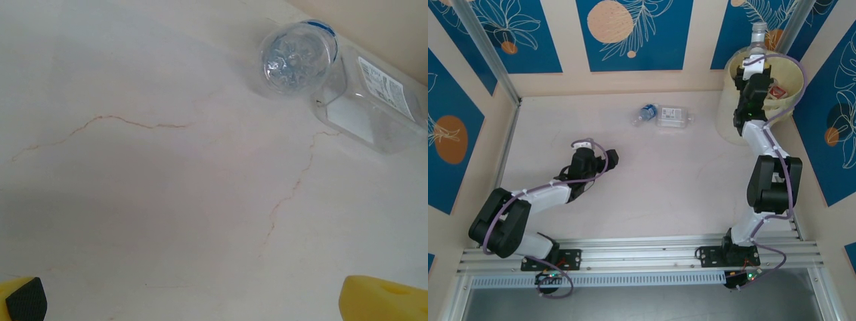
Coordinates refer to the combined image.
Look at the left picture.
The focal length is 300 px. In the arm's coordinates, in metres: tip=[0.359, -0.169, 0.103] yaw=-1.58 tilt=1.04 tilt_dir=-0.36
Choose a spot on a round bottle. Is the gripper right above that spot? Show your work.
Round bottle: pixel (293, 58)
Where the gripper would land: (113, 311)
Error right in the image ≈ 0.130 m
Error up in the image ≈ 0.216 m
Image right, in the arm's axes = (cos(yaw), sin(yaw)) = (cos(-1.58), sin(-1.58)) = (-0.009, -1.000)
Image up, in the arm's axes = (-sin(yaw), cos(yaw)) = (1.000, -0.009)
Move = error right · image right + error up · image up = 0.130 · (-0.009, -1.000) + 0.216 · (1.000, -0.009) = (0.215, -0.132) m
Target = tip + move = (0.359, -0.169) + (0.215, -0.132) = (0.574, -0.301) m
Distance to move = √(0.215² + (-0.132)²) = 0.252 m
Lined up (within 0.02 m)? 0.252 ≥ 0.02, so no
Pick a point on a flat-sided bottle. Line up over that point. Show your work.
Flat-sided bottle: pixel (372, 101)
Where the gripper would land: (113, 311)
Error right in the image ≈ 0.234 m
Error up in the image ≈ 0.204 m
Image right, in the arm's axes = (cos(yaw), sin(yaw)) = (cos(-1.58), sin(-1.58)) = (-0.009, -1.000)
Image up, in the arm's axes = (-sin(yaw), cos(yaw)) = (1.000, -0.009)
Move = error right · image right + error up · image up = 0.234 · (-0.009, -1.000) + 0.204 · (1.000, -0.009) = (0.202, -0.236) m
Target = tip + move = (0.359, -0.169) + (0.202, -0.236) = (0.561, -0.405) m
Distance to move = √(0.202² + (-0.236)²) = 0.311 m
Lined up to begin with (within 0.02 m)? 0.311 ≥ 0.02, so no
